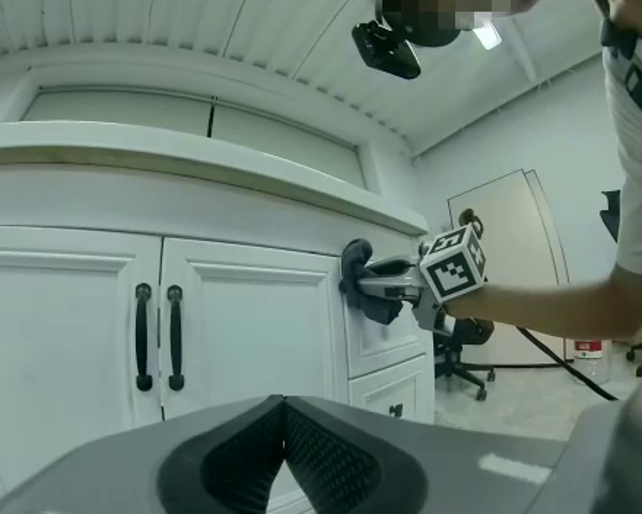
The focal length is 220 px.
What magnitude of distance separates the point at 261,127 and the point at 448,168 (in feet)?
7.688

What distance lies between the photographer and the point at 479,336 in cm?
119.1

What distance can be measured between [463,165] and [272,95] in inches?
92.32

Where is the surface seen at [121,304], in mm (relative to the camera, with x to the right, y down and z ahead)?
(-215, 46, 176)

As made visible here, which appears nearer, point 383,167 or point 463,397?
point 463,397

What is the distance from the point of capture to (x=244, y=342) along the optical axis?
0.256m

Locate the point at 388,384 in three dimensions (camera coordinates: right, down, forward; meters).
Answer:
(0.146, 0.252, 0.401)

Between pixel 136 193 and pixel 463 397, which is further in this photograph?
pixel 463 397

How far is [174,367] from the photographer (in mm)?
175

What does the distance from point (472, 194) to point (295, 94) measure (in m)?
2.087

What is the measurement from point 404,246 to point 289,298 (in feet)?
1.236

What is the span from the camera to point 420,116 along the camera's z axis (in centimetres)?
262.9

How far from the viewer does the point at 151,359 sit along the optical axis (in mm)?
177

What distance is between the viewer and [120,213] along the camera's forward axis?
7.78 inches

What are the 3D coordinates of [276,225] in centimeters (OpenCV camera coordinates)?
(-6.8, -5.0, 33.8)

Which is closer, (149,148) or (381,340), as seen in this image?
(149,148)

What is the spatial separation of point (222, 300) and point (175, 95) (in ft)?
7.480

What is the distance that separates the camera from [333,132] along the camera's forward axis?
2471 mm

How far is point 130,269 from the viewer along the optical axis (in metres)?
0.192

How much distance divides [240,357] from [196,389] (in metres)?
0.068

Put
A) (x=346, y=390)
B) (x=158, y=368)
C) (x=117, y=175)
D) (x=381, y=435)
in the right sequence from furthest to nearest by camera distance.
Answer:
(x=346, y=390) > (x=117, y=175) > (x=158, y=368) > (x=381, y=435)

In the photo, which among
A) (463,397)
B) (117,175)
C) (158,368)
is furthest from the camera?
(463,397)

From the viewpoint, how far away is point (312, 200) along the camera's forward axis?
0.388 metres
